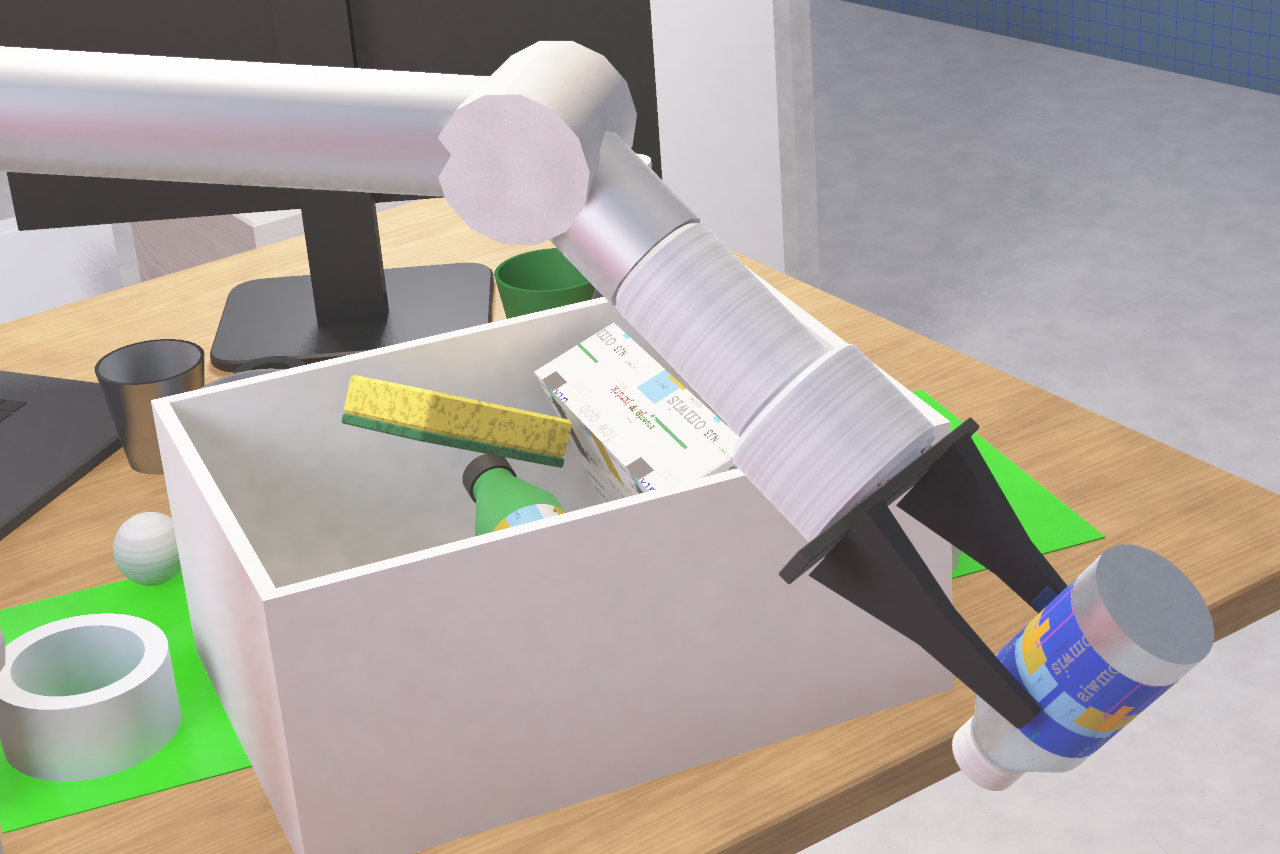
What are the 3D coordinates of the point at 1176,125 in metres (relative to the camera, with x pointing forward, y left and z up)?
(4.815, -1.129, 0.635)

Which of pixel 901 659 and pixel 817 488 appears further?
pixel 901 659

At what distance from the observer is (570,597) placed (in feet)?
3.860

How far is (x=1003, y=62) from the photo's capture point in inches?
207.86

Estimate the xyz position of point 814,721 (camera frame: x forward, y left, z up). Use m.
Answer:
(1.273, -0.097, -0.164)

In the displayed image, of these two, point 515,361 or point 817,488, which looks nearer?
point 817,488

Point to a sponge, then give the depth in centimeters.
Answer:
(456, 421), 126.1 centimeters

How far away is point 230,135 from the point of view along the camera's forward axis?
89.3cm

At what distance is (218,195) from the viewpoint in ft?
5.876

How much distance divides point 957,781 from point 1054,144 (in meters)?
2.285

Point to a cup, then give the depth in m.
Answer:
(143, 383), 1.580 m

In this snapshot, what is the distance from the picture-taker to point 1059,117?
491.2cm

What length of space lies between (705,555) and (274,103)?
403 mm

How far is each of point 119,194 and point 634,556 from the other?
2.523 ft

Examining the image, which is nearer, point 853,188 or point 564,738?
point 564,738

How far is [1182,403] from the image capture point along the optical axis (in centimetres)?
364.6

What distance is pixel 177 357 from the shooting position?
5.400ft

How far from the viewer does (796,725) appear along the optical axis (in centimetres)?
126.9

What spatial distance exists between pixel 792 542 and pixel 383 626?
0.744ft
